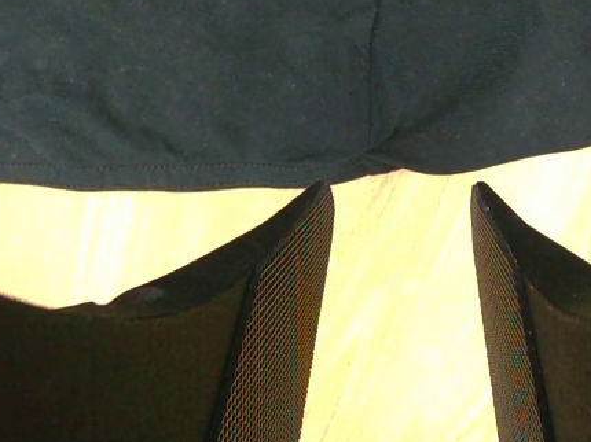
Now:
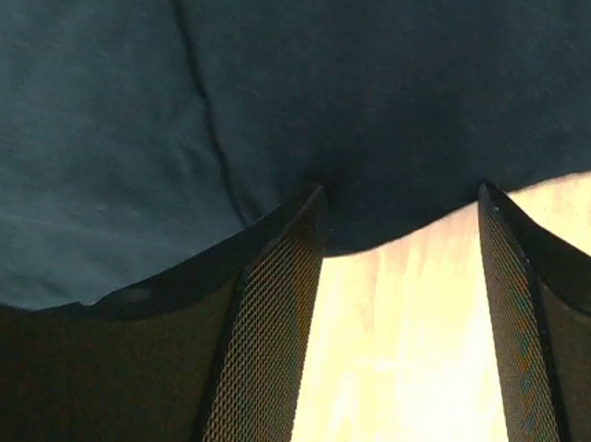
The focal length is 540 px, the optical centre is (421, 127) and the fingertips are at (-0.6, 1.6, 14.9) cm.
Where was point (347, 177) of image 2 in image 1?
[459, 103]
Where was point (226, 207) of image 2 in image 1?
[363, 100]
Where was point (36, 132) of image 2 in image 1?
[230, 3]
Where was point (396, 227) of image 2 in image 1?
[480, 160]
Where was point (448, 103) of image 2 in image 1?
[554, 59]
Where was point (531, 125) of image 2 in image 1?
out of view
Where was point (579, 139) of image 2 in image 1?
out of view
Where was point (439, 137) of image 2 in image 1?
[538, 86]
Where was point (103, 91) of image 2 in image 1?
out of view
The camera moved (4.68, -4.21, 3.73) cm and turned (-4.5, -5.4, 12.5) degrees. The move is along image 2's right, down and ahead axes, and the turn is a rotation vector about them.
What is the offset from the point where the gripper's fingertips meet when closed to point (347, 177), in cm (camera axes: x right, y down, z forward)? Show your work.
Same point in image 1: (459, 103)
Lens distortion: small
Without the rotation = (459, 103) rotated by (4.5, 5.4, -12.5) degrees = (500, 47)
Disparity in x = 500 − 347 = 153 px
Pixels from centre = 500 − 421 = 79 px
Depth = (focal length × move right − pixels from centre × move ahead) / disparity = (540 × 4.68 − 79 × 3.73) / 153 = (2527.2 − 294.67) / 153 = 2232.53 / 153 = 14.6 cm
Right of the camera = (x − centre x) × depth / focal length = (347 − 421) × 14.6 / 540 = -2.0 cm
Down from the camera = (y − centre y) × depth / focal length = (177 − 127) × 14.6 / 540 = 1.4 cm
Offset = (right, down, depth) − fingertips = (-2.0, 1.4, 14.6) − (-0.6, 1.6, 14.9) = (-1.4, -0.2, -0.3) cm
If I closed now, would that point be between the fingertips? yes
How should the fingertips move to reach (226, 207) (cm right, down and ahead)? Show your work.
Same point in image 1: (363, 100)
Lens distortion: small
Without the rotation = (363, 100) rotated by (4.5, 5.4, -12.5) degrees = (404, 66)
Disparity in x = 404 − 226 = 178 px
Pixels from centre = 404 − 421 = -17 px
Depth = (focal length × move right − pixels from centre × move ahead) / disparity = (540 × 4.68 − (-17) × 3.73) / 178 = (2527.2 − (-63.41)) / 178 = 2590.61 / 178 = 14.6 cm
Right of the camera = (x − centre x) × depth / focal length = (226 − 421) × 14.6 / 540 = -5.3 cm
Down from the camera = (y − centre y) × depth / focal length = (207 − 127) × 14.6 / 540 = 2.2 cm
Offset = (right, down, depth) − fingertips = (-5.3, 2.2, 14.6) − (-0.6, 1.6, 14.9) = (-4.7, 0.6, -0.3) cm
If I closed now, would that point be between the fingertips? maybe
